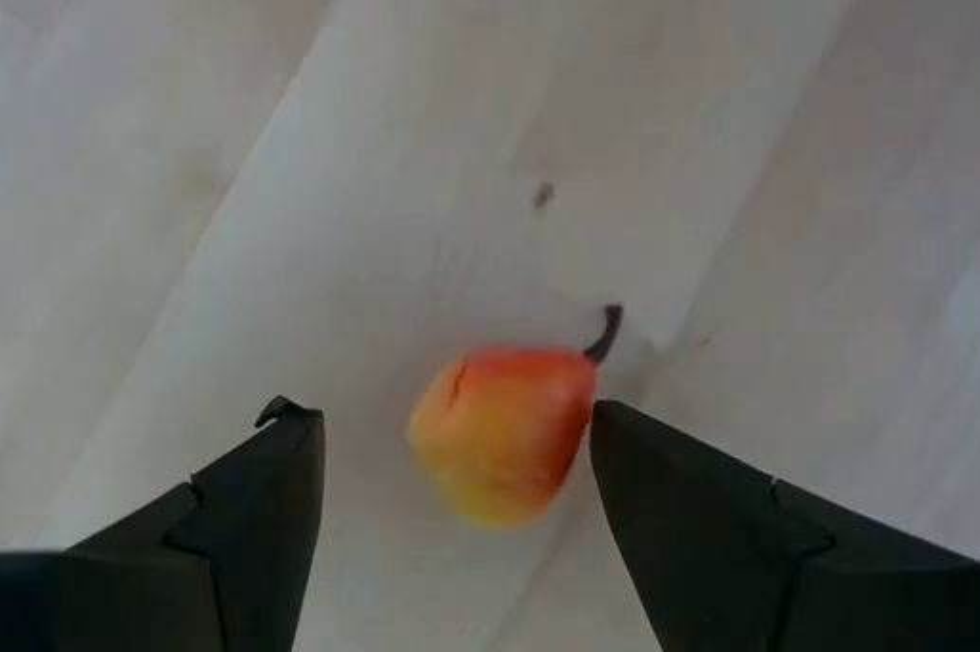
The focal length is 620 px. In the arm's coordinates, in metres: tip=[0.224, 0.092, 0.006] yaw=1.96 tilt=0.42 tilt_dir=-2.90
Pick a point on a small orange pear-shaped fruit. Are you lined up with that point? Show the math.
Small orange pear-shaped fruit: at (504, 433)
Where the gripper would land: (456, 422)
Gap right in the picture ≈ 0.007 m
Gap up in the picture ≈ -0.002 m
Picture right, in the arm's axes = (cos(yaw), sin(yaw)) = (cos(1.96), sin(1.96)) = (-0.379, 0.925)
Picture up, in the arm's axes = (-sin(yaw), cos(yaw)) = (-0.925, -0.379)
Move = gap right × picture right + gap up × picture up = 0.007 × (-0.379, 0.925) + (-0.002) × (-0.925, -0.379) = (-0.001, 0.007) m
Target = tip + move = (0.224, 0.092) + (-0.001, 0.007) = (0.223, 0.099) m
Distance to move = √((-0.001)² + 0.007²) = 0.007 m
Lined up (within 0.02 m)? 0.007 < 0.02, so yes
